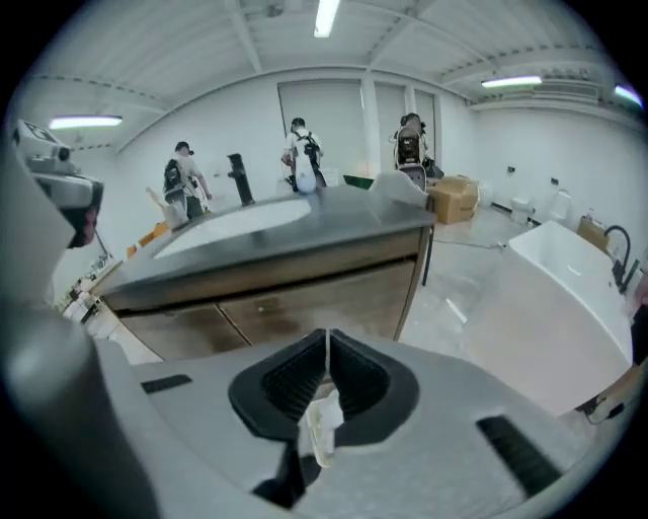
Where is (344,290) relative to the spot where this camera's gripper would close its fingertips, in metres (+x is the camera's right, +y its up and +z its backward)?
(0.039, -0.008, -0.150)

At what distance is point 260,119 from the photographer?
204.0cm

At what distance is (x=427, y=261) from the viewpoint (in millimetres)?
1007

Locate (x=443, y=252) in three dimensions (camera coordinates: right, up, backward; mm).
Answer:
(1213, 18, -1342)

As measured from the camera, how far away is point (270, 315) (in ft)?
0.831

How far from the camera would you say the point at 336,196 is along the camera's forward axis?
0.425 m

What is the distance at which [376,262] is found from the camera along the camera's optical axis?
0.809ft

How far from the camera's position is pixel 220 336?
25.7 centimetres

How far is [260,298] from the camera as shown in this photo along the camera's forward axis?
23.0 centimetres

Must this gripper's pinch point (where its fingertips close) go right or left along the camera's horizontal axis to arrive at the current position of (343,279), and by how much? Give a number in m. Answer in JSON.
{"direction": "right", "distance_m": 0.036}

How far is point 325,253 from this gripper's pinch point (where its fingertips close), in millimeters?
124

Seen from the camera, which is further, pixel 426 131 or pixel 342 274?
pixel 426 131

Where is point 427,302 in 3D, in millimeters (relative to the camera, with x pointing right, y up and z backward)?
(683, -321, -890)

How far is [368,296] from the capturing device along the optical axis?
0.277m

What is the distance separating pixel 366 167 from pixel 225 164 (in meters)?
2.756

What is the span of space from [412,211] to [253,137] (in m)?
3.139

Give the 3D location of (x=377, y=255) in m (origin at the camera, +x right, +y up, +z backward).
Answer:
(0.083, -0.002, -0.240)

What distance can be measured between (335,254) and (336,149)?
313.5cm

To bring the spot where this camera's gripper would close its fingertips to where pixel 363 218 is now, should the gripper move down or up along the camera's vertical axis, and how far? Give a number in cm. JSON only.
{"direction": "up", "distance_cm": 11.3}

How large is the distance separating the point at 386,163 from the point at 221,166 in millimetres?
3281

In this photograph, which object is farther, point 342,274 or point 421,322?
point 421,322

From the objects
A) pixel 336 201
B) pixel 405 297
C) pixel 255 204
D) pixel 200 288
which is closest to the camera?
pixel 200 288

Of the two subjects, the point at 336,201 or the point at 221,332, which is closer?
the point at 221,332

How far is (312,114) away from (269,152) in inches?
42.14

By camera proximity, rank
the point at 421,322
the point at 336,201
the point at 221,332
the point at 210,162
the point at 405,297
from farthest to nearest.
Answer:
1. the point at 210,162
2. the point at 421,322
3. the point at 336,201
4. the point at 405,297
5. the point at 221,332

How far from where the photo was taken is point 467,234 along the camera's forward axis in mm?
1609

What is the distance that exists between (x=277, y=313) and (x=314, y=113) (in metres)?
3.334
